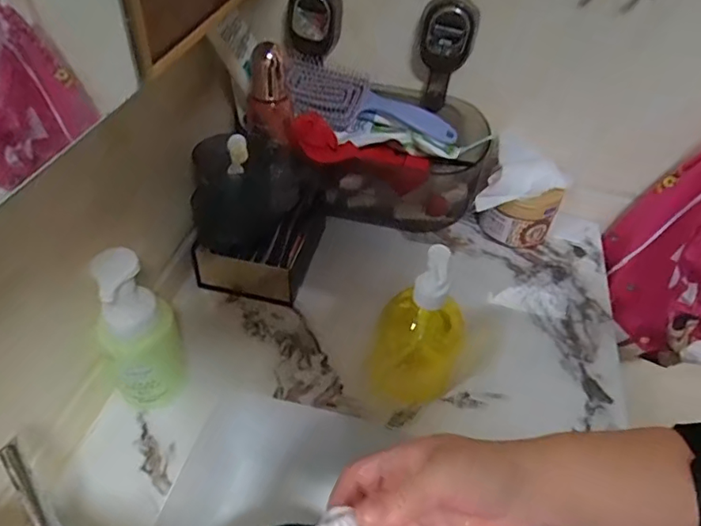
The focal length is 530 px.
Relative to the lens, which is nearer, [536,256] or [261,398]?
[261,398]

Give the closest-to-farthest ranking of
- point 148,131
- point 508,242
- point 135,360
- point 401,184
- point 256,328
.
point 135,360
point 148,131
point 256,328
point 401,184
point 508,242

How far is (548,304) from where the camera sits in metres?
0.649

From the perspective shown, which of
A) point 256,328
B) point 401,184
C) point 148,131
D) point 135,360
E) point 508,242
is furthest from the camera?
point 508,242

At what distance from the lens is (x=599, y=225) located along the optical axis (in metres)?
0.777

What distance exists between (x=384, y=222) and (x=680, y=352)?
47.2cm

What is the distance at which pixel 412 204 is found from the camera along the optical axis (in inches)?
26.68

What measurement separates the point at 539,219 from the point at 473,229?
0.090 metres

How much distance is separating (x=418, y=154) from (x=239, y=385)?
0.352 m

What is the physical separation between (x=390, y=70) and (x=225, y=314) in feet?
1.250

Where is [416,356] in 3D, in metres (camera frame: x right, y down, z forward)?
(0.068, 0.097, 0.548)

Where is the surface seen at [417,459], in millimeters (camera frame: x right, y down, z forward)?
(41, 122, 330)

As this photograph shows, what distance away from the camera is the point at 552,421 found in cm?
54.2

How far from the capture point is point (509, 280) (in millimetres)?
671

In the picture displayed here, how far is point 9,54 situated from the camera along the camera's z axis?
2.457 ft

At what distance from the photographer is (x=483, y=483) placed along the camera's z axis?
30.4 cm

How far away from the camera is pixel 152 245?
542mm

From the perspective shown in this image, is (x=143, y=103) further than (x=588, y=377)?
No

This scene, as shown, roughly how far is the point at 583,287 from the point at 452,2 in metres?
0.385

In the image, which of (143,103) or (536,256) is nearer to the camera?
(143,103)

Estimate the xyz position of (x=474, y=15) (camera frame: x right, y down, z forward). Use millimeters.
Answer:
(140, -280, 602)

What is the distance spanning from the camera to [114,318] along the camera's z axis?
0.446 metres

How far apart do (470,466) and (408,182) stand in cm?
41.0
